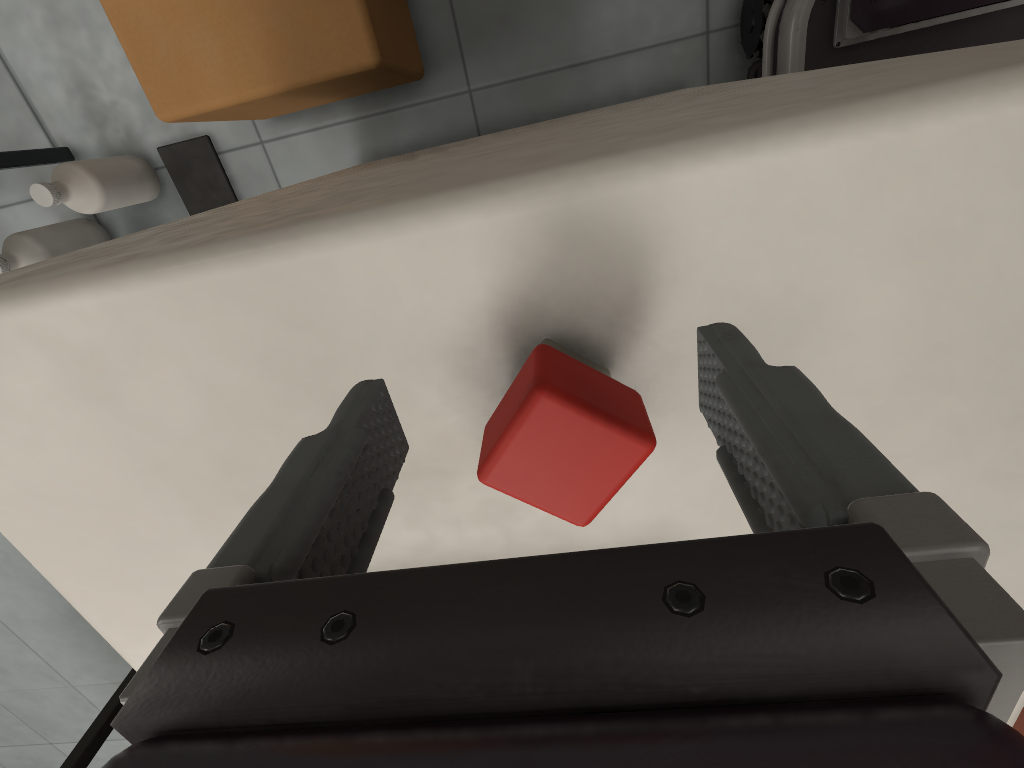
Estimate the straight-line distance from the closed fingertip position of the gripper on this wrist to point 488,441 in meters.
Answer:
0.06

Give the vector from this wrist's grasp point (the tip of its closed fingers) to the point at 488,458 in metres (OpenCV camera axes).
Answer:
(-0.019, 0.028, 0.045)

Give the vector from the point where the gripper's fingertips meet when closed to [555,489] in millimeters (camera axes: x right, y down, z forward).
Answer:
(9, 41, 48)

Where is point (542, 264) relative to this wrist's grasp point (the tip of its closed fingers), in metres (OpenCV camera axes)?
(0.005, -0.058, 0.072)

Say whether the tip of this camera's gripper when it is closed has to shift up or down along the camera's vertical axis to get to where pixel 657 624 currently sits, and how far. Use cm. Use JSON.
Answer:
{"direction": "down", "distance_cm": 2.4}

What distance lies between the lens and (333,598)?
0.07 meters

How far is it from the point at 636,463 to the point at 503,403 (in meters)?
0.06

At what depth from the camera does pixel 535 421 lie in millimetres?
186

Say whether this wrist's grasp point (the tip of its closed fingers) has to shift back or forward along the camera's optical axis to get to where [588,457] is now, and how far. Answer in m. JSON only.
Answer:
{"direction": "forward", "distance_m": 0.039}

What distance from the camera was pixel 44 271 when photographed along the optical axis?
0.29 metres

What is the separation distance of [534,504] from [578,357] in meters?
0.08

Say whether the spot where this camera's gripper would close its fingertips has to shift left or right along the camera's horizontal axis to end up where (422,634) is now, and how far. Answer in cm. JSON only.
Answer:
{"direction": "left", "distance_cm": 2.0}

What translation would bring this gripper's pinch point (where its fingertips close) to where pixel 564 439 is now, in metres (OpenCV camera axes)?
(0.011, 0.019, 0.036)

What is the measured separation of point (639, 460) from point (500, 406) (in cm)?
6.5

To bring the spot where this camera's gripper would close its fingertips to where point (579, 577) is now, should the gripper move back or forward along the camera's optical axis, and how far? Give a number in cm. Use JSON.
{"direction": "back", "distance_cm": 9.1}

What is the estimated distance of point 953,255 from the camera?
215mm

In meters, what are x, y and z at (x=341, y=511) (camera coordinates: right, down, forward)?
(-0.041, 0.031, 0.117)

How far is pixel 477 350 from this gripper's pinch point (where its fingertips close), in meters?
0.10

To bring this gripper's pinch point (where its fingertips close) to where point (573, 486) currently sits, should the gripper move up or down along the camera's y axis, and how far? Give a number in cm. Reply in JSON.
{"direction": "down", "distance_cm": 4.0}

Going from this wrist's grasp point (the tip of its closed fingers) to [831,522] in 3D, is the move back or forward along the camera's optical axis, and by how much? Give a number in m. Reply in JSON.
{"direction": "back", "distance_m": 0.078}
